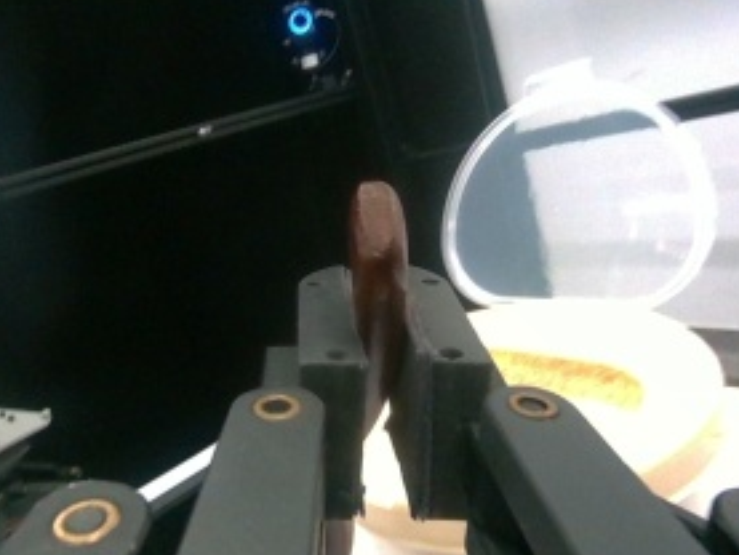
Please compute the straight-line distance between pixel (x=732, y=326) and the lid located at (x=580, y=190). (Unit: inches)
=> 68.8 in.
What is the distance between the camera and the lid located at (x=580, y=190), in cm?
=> 33.7 cm.
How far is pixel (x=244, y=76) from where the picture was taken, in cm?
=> 136.3 cm.
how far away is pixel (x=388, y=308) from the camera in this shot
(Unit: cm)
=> 8.9 cm.
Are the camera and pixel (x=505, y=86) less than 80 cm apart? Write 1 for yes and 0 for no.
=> 0
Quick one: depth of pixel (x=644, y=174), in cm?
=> 30.7 cm.
